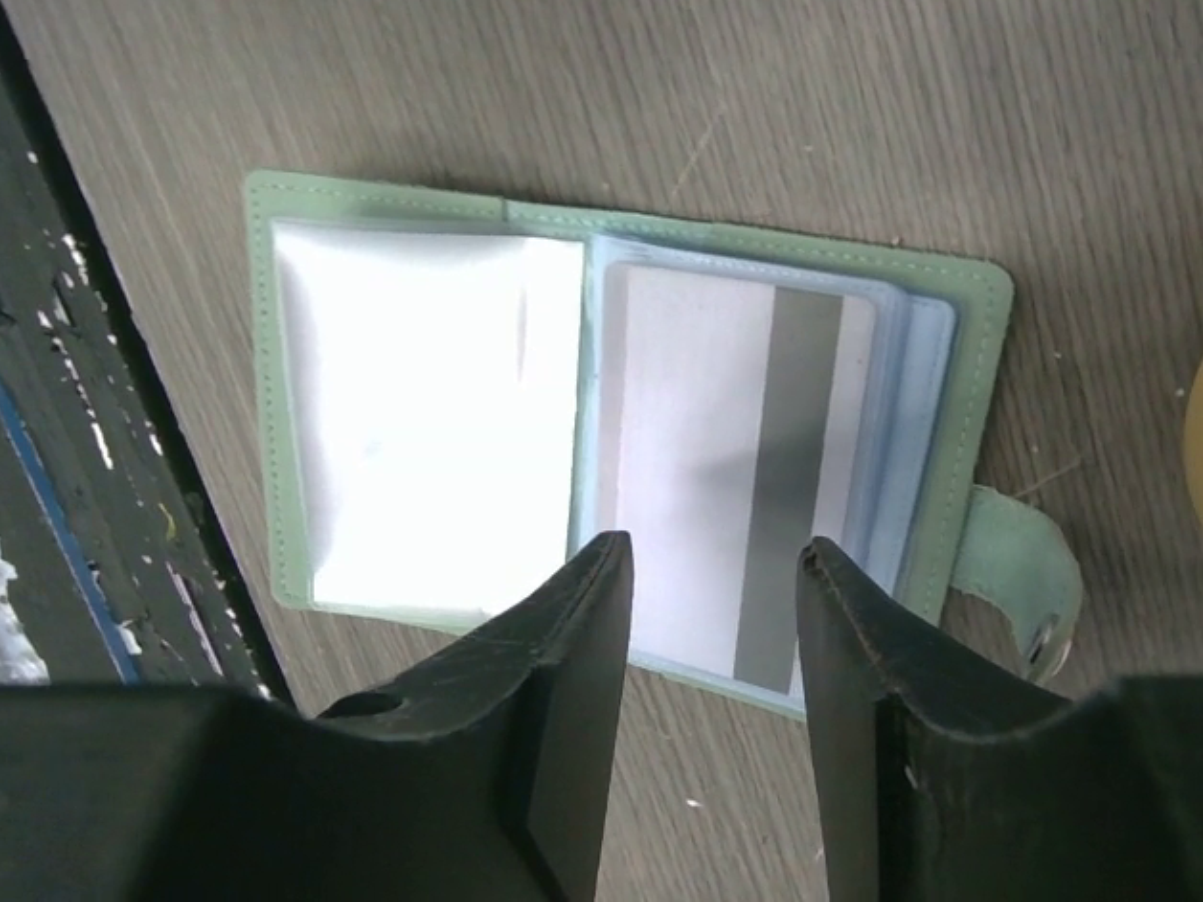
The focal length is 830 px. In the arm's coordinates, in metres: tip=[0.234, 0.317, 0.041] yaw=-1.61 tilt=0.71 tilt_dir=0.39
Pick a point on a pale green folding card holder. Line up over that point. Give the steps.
Pale green folding card holder: at (987, 546)
Where the gripper would land: (745, 517)
Gap right in the image ≈ 0.047 m
Gap up in the image ≈ -0.002 m
Image right, in the arm's axes = (cos(yaw), sin(yaw)) = (cos(-1.61), sin(-1.61)) = (-0.039, -0.999)
Image up, in the arm's axes = (-sin(yaw), cos(yaw)) = (0.999, -0.039)
Move = gap right × image right + gap up × image up = 0.047 × (-0.039, -0.999) + (-0.002) × (0.999, -0.039) = (-0.004, -0.047) m
Goal = tip + move = (0.234, 0.317) + (-0.004, -0.047) = (0.230, 0.270) m
Distance to move = √((-0.004)² + (-0.047)²) = 0.047 m
Already lined up (within 0.02 m)? 0.047 ≥ 0.02, so no
